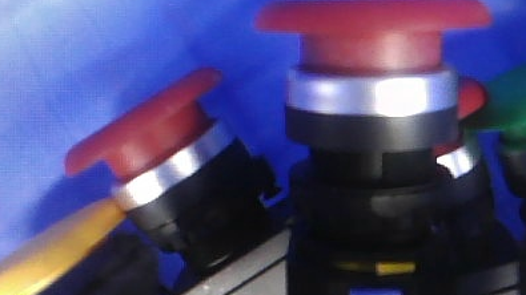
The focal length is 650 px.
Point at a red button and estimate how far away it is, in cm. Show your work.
Pixel: (171, 121)
Edge pixels: (134, 107), (166, 158)
Apparent size = sqrt((166 - 134)**2 + (158 - 107)**2) = 60 px
Real size ~ 1.2 cm
Depth = focal length * real size / apparent size = 650 * 1.2 / 60 = 13.0 cm
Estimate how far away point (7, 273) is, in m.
0.13
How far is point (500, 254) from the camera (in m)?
0.14
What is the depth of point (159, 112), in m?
0.13
